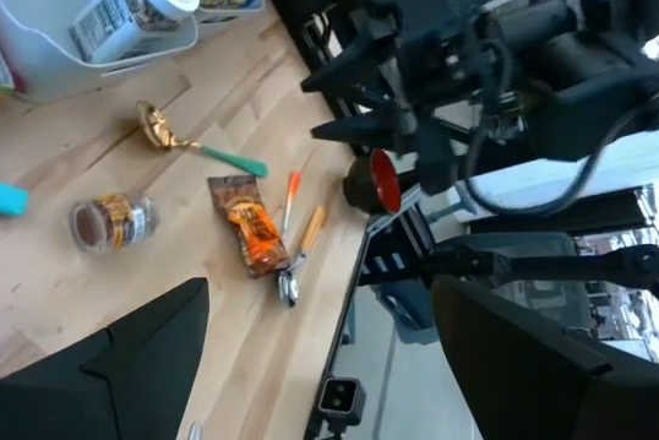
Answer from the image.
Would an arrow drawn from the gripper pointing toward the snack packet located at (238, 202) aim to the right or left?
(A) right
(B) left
B
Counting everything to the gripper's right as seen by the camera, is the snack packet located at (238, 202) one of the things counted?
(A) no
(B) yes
A
